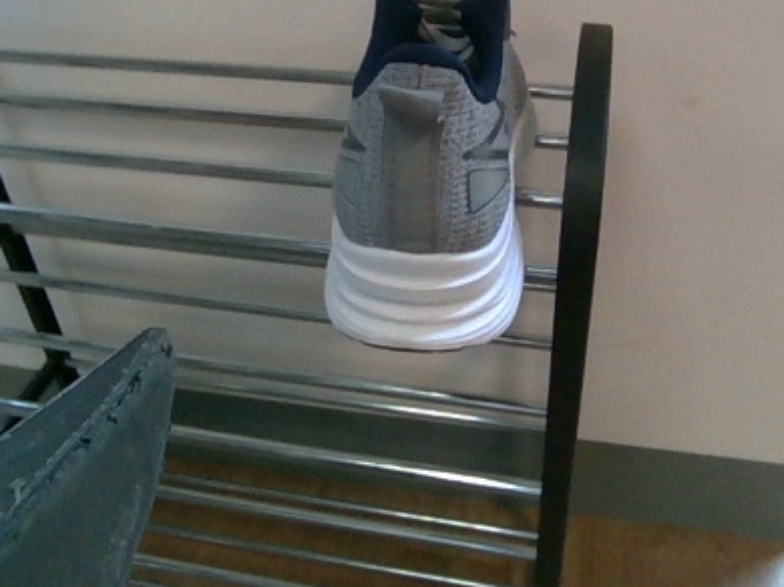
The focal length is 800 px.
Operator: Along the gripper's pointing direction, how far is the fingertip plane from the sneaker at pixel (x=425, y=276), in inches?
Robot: 7.0 in.
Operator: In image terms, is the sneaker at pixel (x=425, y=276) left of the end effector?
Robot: Yes.
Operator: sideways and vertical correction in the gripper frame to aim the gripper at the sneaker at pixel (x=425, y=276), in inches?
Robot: Left: 0.6 in, down: 4.9 in.
